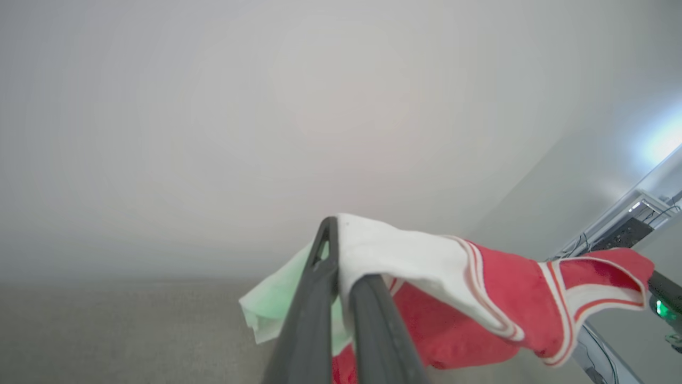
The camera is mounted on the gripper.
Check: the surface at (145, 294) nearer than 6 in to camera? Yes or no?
No.
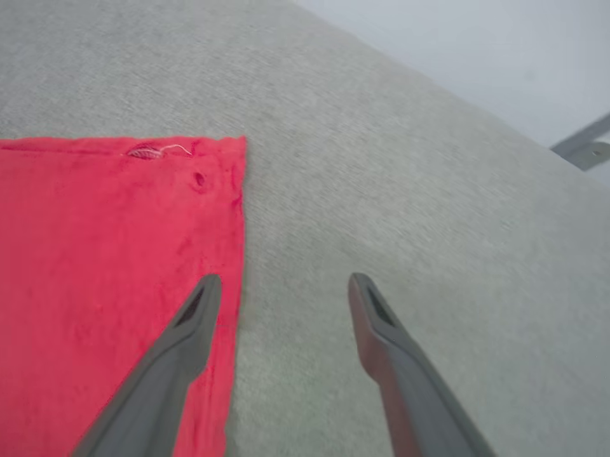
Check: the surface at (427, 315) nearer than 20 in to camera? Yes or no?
Yes.
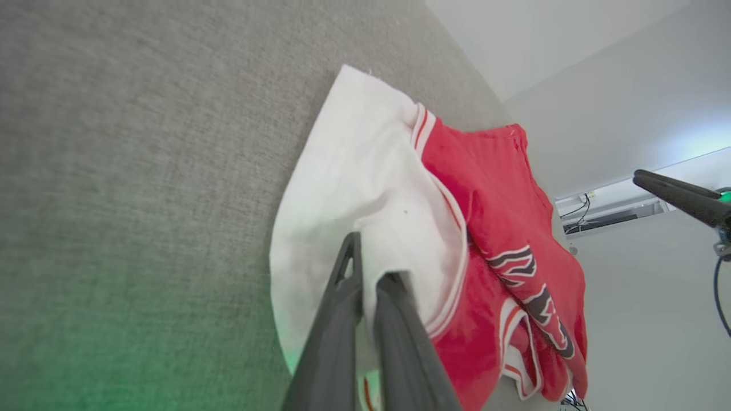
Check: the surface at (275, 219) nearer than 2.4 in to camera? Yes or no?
No.
